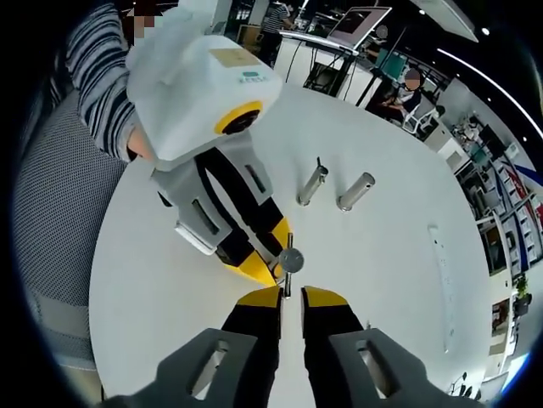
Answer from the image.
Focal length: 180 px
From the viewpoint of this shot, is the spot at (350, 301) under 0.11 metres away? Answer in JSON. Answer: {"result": false}
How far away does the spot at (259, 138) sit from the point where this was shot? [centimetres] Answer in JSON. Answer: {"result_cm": 27.9}
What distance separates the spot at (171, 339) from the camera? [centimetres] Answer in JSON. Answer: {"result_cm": 11.4}
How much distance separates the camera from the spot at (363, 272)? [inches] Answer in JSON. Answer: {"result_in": 8.1}
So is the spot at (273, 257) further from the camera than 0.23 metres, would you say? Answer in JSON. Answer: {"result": false}
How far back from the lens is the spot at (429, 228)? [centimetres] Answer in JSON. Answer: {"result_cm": 29.7}
